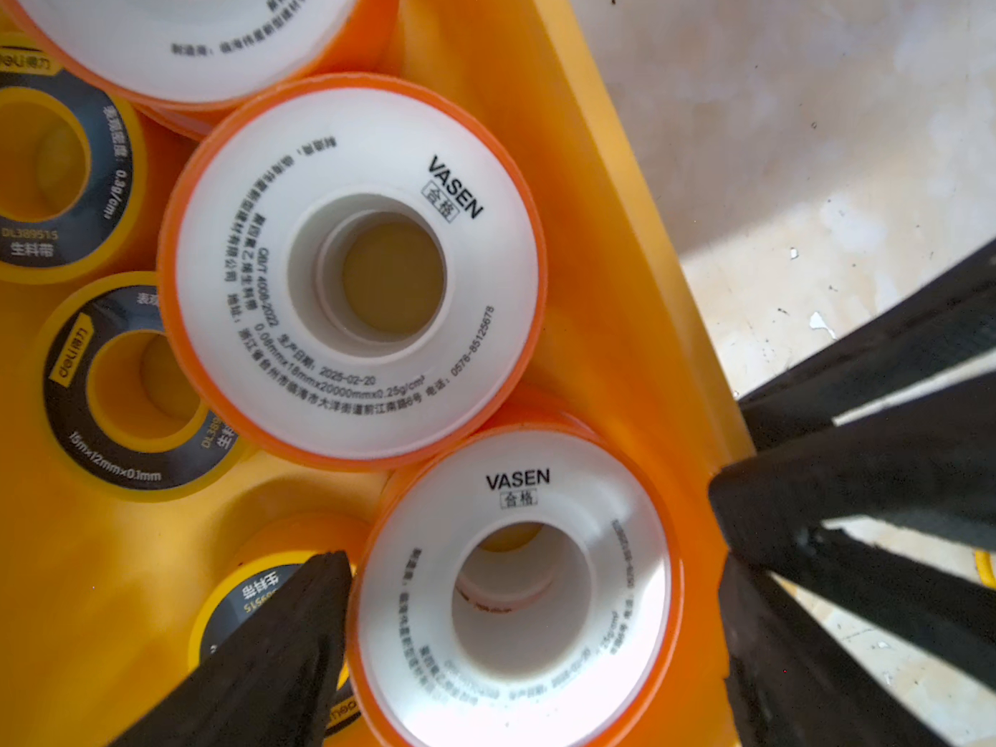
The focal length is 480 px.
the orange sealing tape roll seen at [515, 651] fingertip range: 17 mm.
